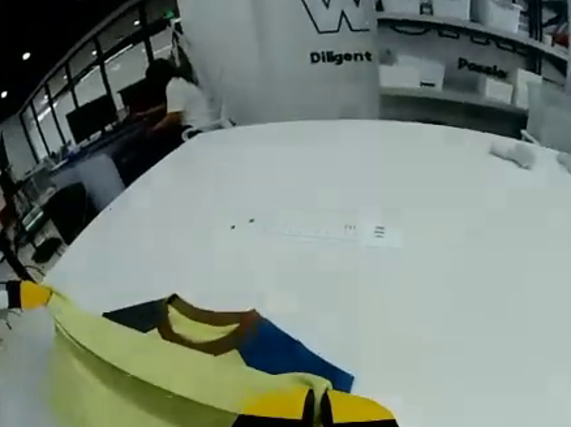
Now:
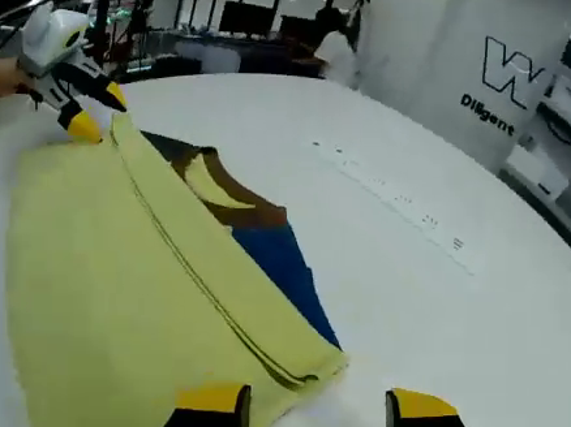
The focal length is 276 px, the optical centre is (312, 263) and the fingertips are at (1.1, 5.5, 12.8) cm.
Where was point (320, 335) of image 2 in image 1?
[331, 383]
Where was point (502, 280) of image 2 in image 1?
[430, 231]
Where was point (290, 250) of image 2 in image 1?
[277, 337]
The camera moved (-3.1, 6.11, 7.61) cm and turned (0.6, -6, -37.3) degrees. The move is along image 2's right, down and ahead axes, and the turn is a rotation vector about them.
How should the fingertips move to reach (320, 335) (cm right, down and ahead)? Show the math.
Match in image 1: (331, 383)
Lens distortion: too large to triangulate
Estimated depth ≈ 15.5 cm
Right of the camera = (x - centre x) · depth / focal length = (320 - 312) · 15.5 / 276 = 0.4 cm
Down from the camera = (y - centre y) · depth / focal length = (335 - 263) · 15.5 / 276 = 4.0 cm
From the fingertips = (right, down, depth) - fingertips = (0.4, 4.0, 15.5) - (1.1, 5.5, 12.8) = (-0.7, -1.5, 2.7) cm
If I closed now, would that point be between the fingertips? no
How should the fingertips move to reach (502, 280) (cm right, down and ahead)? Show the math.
Match in image 1: (430, 231)
Lens distortion: too large to triangulate
Estimated depth ≈ 27.6 cm
Right of the camera ≈ 23.0 cm
Down from the camera ≈ 2.1 cm
From the fingertips = (right, down, depth) - fingertips = (23.0, 2.1, 27.6) - (1.1, 5.5, 12.8) = (21.9, -3.4, 14.8) cm
If I closed now, would that point be between the fingertips? no
